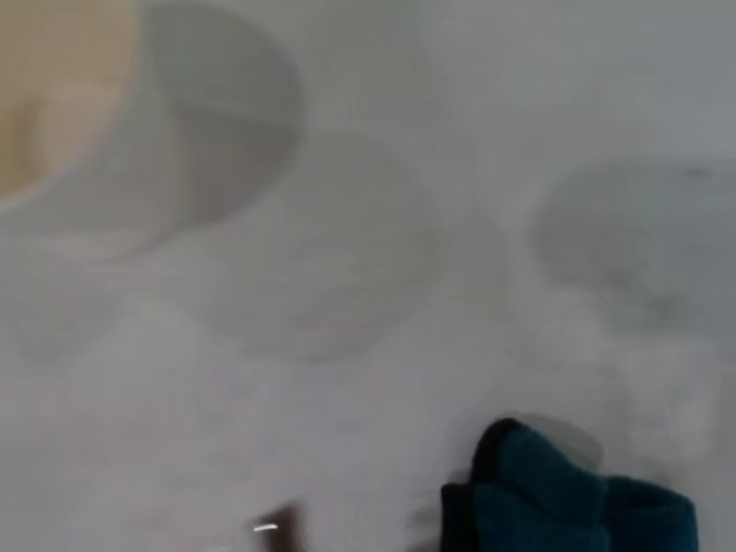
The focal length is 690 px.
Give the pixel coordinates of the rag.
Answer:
[575, 506]

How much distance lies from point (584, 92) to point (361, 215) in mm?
84

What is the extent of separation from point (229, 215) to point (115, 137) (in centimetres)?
4.4

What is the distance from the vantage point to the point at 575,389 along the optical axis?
0.22 metres

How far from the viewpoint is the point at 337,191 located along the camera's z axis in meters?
0.22

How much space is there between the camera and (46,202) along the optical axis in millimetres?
218

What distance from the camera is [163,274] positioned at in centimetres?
21.6

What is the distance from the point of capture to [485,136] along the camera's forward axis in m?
0.23

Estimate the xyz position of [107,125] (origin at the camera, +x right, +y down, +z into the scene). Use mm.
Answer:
(-85, -48, 222)

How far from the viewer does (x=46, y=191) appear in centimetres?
21.9

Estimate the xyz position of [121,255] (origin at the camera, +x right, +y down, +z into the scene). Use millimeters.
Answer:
(-79, -7, 217)

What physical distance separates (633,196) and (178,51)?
15.3 centimetres

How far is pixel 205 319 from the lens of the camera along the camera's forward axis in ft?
0.70

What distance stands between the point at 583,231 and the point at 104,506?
0.17m

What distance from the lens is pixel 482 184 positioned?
0.22m
